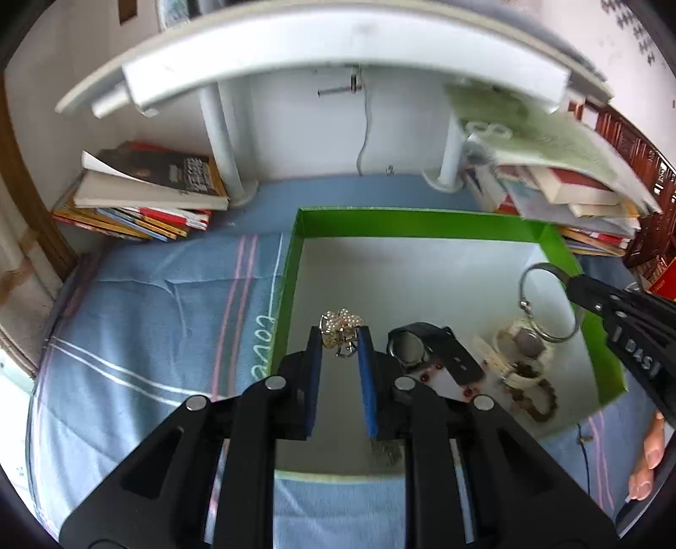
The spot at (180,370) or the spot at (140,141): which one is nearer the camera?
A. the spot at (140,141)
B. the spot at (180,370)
B. the spot at (180,370)

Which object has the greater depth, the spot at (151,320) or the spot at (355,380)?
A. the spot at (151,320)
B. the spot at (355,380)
A. the spot at (151,320)

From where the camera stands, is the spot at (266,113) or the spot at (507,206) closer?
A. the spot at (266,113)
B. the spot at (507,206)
B. the spot at (507,206)

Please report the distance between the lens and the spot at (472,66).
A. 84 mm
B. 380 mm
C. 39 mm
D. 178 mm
A. 84 mm

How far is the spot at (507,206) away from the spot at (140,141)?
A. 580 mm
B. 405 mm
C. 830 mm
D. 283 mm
A. 580 mm

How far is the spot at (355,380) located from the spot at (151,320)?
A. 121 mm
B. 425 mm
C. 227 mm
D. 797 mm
C. 227 mm

